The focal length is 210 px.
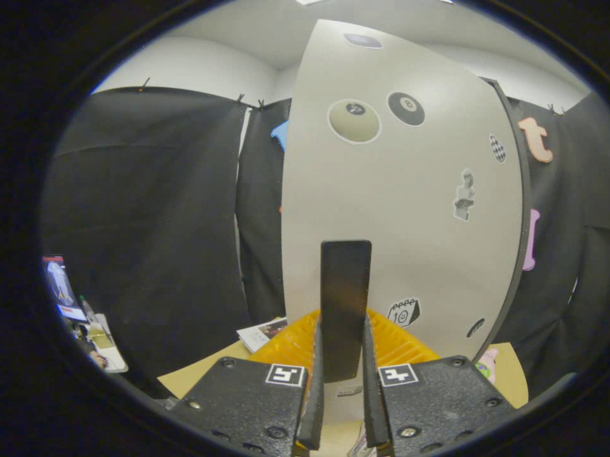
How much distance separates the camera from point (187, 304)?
863mm

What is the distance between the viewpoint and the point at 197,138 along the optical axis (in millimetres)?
908

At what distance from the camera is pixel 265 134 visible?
3.430ft

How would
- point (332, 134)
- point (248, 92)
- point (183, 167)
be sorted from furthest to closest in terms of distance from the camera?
point (248, 92) → point (183, 167) → point (332, 134)

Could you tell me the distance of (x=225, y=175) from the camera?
104.2cm

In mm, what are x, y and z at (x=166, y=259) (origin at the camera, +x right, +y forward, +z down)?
(-672, 828, 154)

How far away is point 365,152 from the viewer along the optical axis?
14.9 centimetres

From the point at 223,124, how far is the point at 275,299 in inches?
44.69

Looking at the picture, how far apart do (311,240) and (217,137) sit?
1.149 metres

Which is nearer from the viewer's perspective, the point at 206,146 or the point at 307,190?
the point at 307,190

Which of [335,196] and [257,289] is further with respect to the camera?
[257,289]

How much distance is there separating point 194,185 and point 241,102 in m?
0.697

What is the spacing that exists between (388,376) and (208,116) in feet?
4.346

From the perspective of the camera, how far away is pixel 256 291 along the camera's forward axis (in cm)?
103.4

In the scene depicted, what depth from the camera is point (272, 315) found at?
0.988 metres

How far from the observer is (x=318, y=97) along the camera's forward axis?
0.467 ft

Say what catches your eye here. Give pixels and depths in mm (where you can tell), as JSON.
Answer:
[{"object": "tan tabletop", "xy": [190, 377]}, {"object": "booklet", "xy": [262, 333], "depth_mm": 626}, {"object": "shoe cabinet door", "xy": [399, 209]}]

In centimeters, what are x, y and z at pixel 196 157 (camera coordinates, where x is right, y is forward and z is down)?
(-57.9, 92.4, -41.9)
